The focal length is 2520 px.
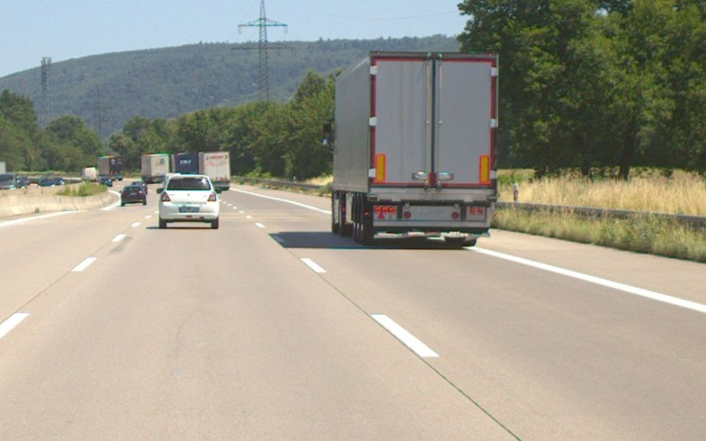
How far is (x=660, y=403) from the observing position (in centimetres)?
1684

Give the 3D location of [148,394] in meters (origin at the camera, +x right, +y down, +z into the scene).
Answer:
(-1.39, 1.17, 17.04)

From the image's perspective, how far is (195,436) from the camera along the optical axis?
47.4 feet

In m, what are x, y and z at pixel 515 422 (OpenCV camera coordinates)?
(0.99, 1.22, 15.42)

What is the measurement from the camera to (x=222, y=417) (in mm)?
15561

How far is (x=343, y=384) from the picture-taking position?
18.0m

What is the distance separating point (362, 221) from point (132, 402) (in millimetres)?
43887

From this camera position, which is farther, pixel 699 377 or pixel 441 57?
pixel 441 57

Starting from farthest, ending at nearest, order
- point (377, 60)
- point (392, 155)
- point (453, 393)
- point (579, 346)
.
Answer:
point (377, 60) → point (392, 155) → point (579, 346) → point (453, 393)

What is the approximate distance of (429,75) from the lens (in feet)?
163

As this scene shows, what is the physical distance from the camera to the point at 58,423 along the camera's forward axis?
1502 centimetres

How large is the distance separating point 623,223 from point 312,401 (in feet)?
133

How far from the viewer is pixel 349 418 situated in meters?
15.5

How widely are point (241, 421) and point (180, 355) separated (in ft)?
17.2

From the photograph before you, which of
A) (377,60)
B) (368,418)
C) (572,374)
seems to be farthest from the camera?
(377,60)

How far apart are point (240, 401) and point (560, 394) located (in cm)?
237

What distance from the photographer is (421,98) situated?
4973 centimetres

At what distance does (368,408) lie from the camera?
53.3ft

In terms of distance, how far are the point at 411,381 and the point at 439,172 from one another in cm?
3156

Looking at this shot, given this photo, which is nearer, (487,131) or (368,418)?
(368,418)

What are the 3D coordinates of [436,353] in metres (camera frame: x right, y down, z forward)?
(0.69, 1.11, 21.06)

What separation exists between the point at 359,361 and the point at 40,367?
2576mm
